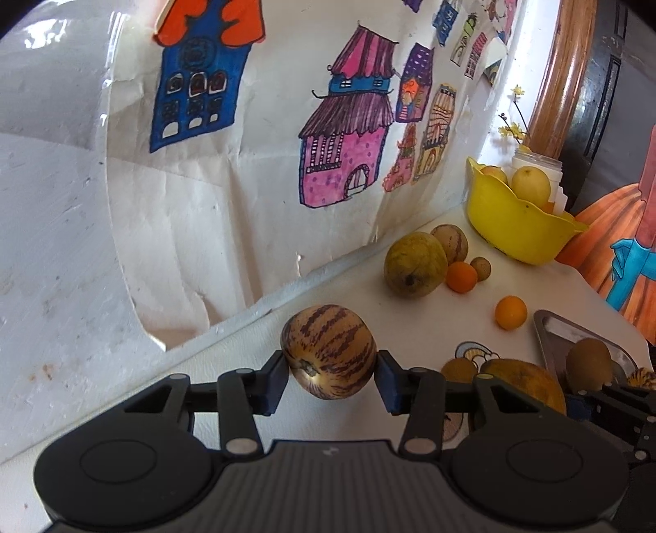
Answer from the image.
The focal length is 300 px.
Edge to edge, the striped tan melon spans 4.2 centimeters.
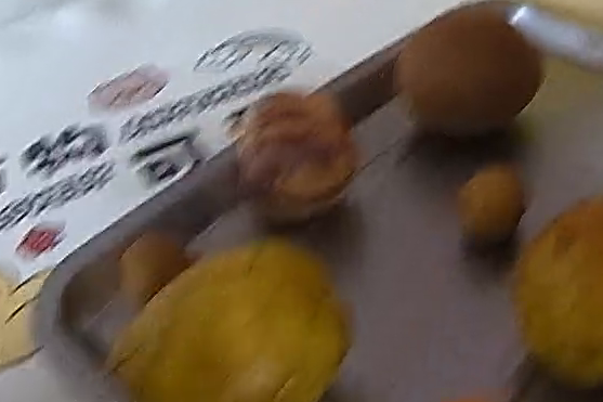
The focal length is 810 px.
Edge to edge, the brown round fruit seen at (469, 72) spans 6.2 centimeters.
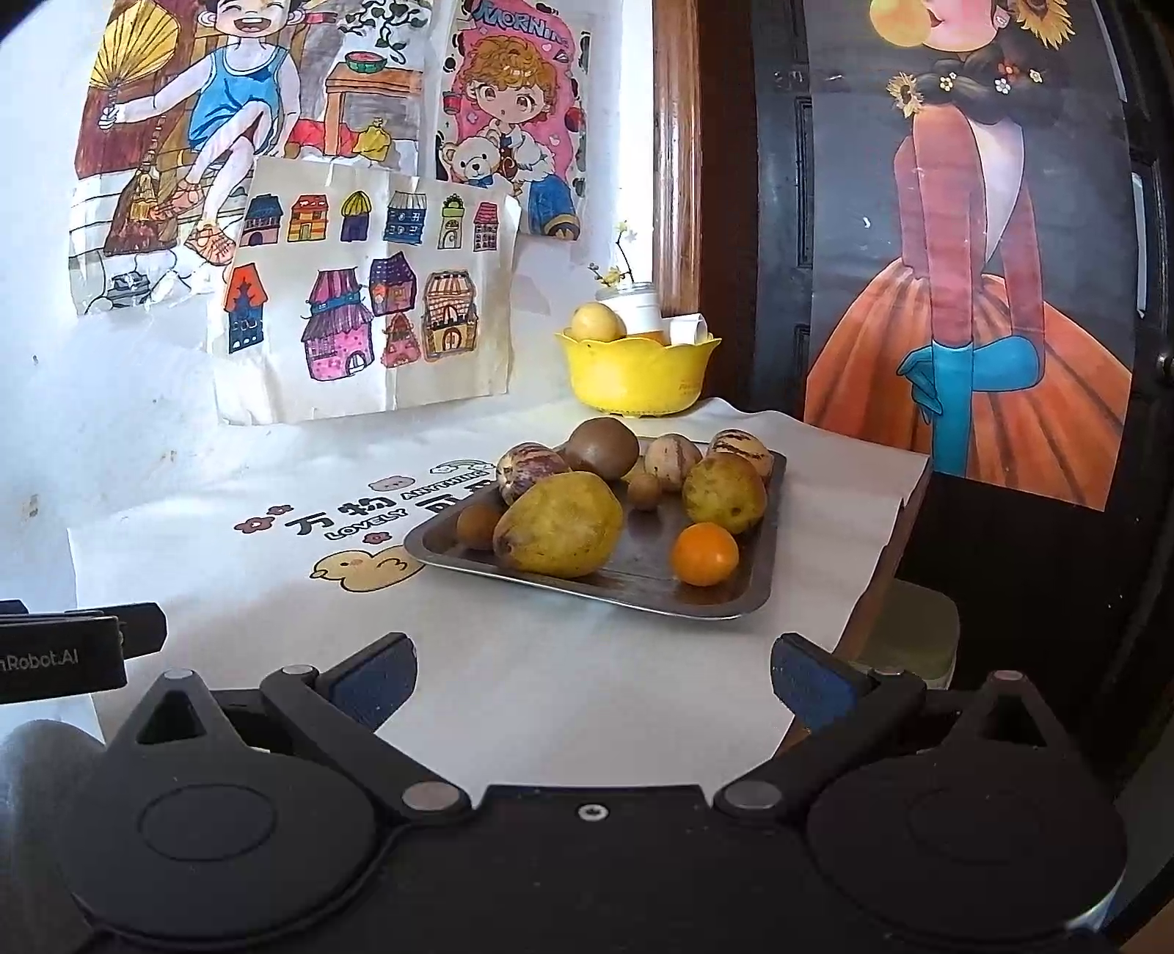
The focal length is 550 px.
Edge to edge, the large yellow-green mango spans 6.1 centimeters.
